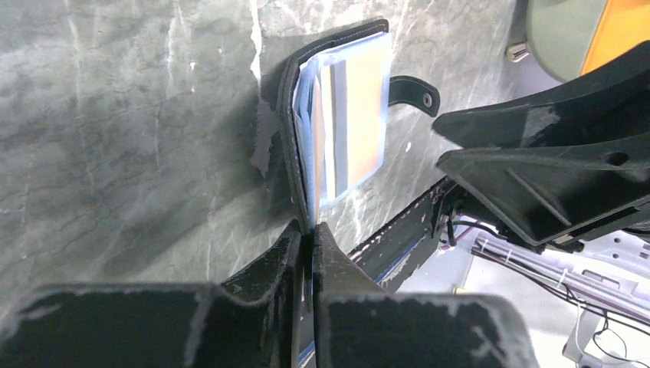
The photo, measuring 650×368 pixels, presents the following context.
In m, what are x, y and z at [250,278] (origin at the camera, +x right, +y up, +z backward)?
(-0.018, -0.023, -0.083)

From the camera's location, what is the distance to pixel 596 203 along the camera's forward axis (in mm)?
177

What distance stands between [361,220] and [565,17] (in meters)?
0.368

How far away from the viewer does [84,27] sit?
0.318 feet

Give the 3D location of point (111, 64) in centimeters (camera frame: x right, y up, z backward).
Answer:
(-6.8, 3.9, -10.5)

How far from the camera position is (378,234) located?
322 millimetres

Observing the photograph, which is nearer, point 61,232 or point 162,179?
point 61,232

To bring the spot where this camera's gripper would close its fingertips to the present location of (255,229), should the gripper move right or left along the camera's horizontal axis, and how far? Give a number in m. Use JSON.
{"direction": "left", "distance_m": 0.032}

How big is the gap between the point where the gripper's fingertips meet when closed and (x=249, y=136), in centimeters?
5.1

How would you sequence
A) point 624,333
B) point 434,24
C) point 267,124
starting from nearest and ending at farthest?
point 267,124
point 434,24
point 624,333

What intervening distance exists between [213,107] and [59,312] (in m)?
0.117

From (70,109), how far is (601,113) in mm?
260

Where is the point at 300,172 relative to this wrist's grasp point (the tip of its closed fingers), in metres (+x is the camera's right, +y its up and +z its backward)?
(-0.003, 0.023, 0.015)

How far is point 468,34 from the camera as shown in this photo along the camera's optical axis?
1.098 ft

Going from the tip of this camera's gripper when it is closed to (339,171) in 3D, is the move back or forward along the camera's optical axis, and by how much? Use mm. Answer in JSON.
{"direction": "forward", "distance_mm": 54}

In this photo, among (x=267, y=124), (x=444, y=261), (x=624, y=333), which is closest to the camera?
(x=267, y=124)

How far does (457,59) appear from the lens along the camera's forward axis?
0.333m

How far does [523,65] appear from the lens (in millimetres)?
596

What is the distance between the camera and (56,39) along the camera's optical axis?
0.305 feet

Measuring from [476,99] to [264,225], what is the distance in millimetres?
361

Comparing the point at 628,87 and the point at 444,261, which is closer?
the point at 628,87

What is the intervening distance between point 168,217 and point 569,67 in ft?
1.609

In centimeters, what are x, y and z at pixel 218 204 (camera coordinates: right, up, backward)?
(-5.0, -0.9, -15.7)

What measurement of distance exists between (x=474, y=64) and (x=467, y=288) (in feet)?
2.623

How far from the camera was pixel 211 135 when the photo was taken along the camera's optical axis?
0.142 m

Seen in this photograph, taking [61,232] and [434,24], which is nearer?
[61,232]

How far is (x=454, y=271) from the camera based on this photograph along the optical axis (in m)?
0.713
